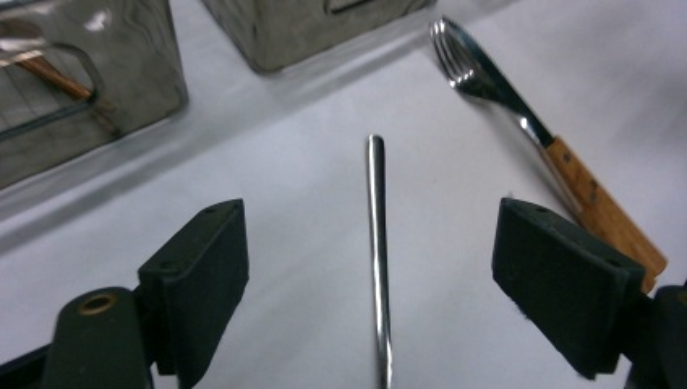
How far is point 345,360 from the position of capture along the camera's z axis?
0.499ft

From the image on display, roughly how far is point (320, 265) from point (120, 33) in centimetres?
11.7

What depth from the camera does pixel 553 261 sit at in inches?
3.00

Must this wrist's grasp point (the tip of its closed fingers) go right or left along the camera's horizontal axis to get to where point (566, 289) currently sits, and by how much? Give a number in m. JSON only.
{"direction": "right", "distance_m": 0.037}

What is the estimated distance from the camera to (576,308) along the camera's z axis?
0.071m

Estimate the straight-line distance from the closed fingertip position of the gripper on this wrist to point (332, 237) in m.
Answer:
0.060

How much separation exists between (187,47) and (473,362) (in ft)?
0.708

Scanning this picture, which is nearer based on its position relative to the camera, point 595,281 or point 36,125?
point 595,281

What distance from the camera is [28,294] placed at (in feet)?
0.431

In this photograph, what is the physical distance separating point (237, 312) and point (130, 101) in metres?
0.098

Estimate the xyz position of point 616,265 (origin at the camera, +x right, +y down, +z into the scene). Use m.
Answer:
(0.051, 0.013, 0.065)

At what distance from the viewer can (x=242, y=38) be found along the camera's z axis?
0.592 ft

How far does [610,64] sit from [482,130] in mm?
155

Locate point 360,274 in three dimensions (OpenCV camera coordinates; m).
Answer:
(0.008, 0.038, 0.167)

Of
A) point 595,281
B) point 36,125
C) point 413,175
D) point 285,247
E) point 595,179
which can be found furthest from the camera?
point 595,179

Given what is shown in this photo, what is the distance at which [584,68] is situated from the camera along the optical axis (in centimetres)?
26.9

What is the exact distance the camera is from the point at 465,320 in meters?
0.172

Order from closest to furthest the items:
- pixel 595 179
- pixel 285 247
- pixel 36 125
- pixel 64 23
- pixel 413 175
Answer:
pixel 64 23 → pixel 36 125 → pixel 285 247 → pixel 413 175 → pixel 595 179

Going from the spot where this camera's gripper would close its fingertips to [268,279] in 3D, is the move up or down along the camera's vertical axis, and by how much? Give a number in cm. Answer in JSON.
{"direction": "down", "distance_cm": 3.0}

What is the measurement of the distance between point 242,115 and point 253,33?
0.131ft

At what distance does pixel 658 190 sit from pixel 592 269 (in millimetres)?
243

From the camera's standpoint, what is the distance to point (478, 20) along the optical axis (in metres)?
0.257

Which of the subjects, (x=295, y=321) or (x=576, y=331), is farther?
(x=295, y=321)

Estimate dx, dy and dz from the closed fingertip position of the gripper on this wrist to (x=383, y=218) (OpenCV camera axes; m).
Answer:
(0.011, 0.004, 0.067)

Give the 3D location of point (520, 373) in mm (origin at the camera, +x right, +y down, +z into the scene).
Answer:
(86, 87, 170)

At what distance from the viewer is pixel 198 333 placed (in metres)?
0.068
